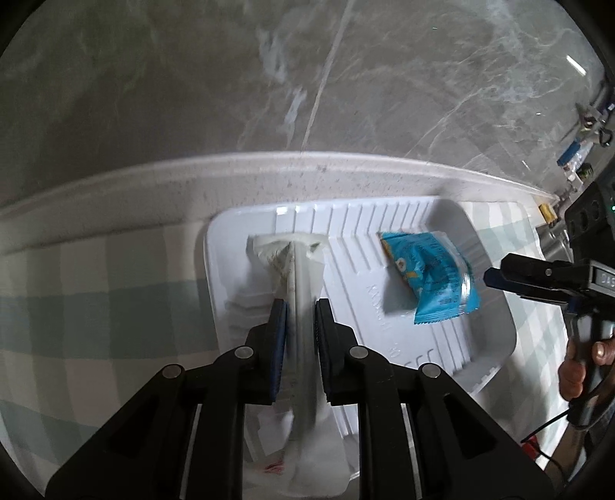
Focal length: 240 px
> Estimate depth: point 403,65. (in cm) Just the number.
12.4
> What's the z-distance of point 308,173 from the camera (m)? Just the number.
0.189
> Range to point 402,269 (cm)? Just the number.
21.6
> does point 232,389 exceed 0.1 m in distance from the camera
no
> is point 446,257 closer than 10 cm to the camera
no
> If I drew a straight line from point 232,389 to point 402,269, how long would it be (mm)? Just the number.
198
